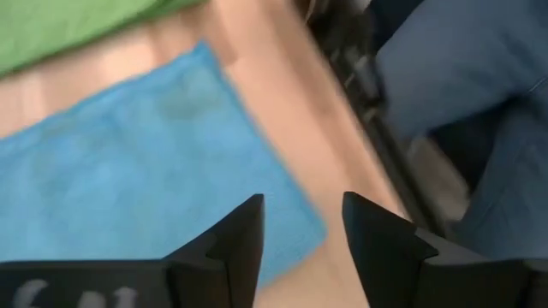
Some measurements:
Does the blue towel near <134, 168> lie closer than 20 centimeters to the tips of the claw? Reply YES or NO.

YES.

